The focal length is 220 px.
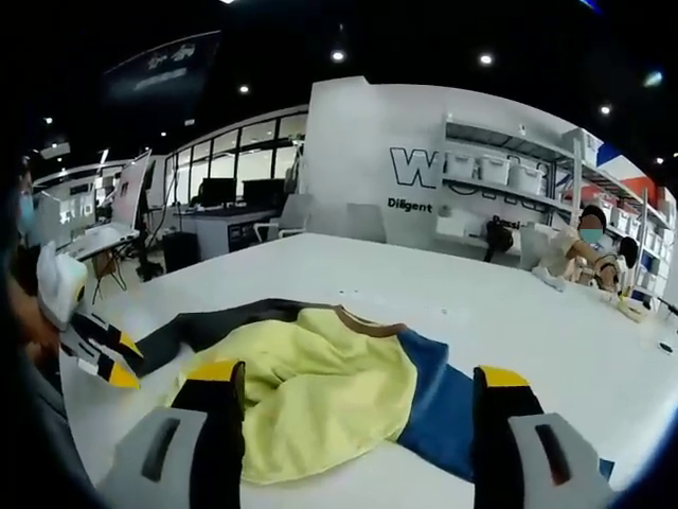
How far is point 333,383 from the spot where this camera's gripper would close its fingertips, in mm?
101

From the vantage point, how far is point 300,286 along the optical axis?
514 millimetres

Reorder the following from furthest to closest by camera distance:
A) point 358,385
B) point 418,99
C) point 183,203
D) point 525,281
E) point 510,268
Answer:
point 183,203, point 418,99, point 510,268, point 525,281, point 358,385

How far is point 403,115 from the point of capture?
2.231 m

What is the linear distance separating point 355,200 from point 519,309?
7.964 feet

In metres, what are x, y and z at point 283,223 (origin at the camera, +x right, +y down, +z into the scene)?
(-0.714, -0.438, 2.208)

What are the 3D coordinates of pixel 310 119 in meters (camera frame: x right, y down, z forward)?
(-0.553, -1.944, 2.478)

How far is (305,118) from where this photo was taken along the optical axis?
3.126m

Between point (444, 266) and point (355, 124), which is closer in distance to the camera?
point (444, 266)

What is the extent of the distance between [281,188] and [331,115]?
134.7 cm

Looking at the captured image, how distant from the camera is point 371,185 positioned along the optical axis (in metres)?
2.590

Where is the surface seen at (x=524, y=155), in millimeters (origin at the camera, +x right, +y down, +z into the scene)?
(2065, -1323, 1841)

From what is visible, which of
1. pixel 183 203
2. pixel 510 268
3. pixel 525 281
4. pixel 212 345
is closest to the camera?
pixel 212 345

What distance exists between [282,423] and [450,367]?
238 millimetres

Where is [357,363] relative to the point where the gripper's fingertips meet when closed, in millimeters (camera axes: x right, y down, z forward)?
(-5, 72, 145)

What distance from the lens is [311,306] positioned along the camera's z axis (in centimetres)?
37.9

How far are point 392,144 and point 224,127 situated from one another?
12.129 ft

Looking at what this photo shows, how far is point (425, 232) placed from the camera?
8.289 feet

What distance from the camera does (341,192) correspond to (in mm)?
2669

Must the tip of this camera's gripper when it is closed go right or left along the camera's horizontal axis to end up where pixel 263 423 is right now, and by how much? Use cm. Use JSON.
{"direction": "left", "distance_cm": 8.7}

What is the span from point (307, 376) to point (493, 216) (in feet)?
8.844

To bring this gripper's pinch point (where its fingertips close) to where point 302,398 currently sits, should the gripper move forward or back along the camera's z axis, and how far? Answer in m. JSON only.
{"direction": "forward", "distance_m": 0.047}

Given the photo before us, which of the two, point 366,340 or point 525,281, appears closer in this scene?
point 366,340

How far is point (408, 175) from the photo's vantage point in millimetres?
2433

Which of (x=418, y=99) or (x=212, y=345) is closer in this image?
(x=212, y=345)

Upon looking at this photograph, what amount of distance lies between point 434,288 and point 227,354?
0.510 meters

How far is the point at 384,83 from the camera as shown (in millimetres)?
2166
